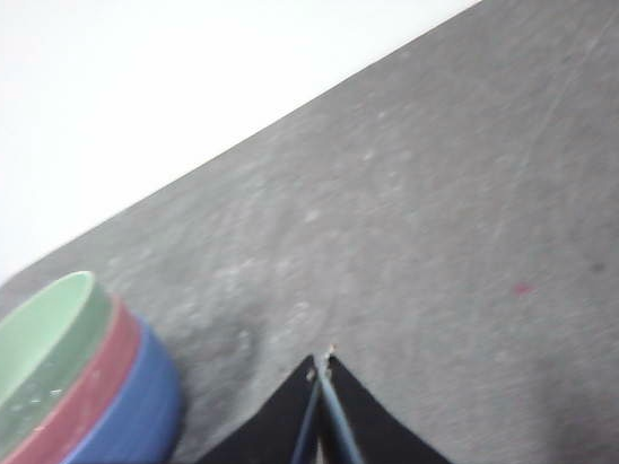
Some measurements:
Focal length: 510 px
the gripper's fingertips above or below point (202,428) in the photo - Above
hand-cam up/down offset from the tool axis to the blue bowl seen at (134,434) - Down 12.3 cm
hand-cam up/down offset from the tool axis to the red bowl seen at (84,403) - Down 9.2 cm
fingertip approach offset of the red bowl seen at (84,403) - 11.2 cm
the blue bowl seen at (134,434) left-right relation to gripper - Left
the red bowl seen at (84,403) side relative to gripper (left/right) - Left
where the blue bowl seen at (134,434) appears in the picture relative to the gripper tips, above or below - Below
